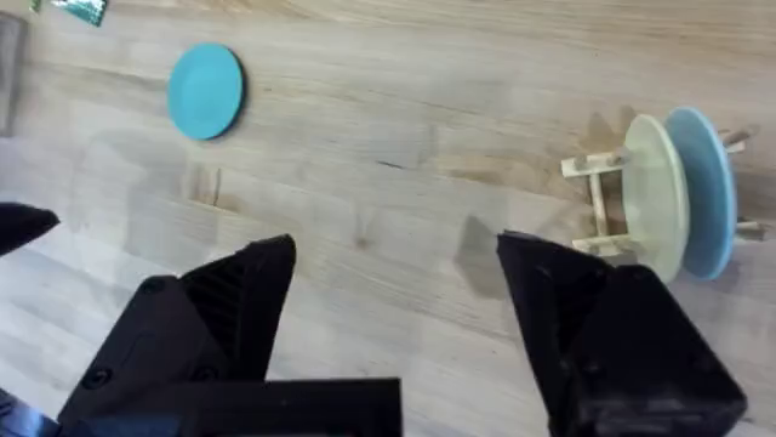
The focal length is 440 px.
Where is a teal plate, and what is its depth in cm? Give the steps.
Position in the image: (205, 90)
Opposite edges: (206, 43), (206, 140)
Size in the image = 140 − 43 = 97 px
True size ≈ 11.6 cm
Distance = focal length × true size ÷ size in the image = 440 × 11.6 ÷ 97 = 52.6 cm
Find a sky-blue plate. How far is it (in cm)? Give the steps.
Position in the image: (706, 188)
Opposite edges: (694, 109), (716, 275)
Size in the image = √((716 − 694)² + (275 − 109)²) = 167 px
True size ≈ 10.0 cm
Distance = focal length × true size ÷ size in the image = 440 × 10.0 ÷ 167 = 26.3 cm
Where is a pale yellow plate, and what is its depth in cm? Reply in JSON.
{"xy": [646, 193], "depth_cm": 30.9}
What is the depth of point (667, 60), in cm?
35.7
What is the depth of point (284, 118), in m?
0.493
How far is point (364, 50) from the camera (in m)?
0.458
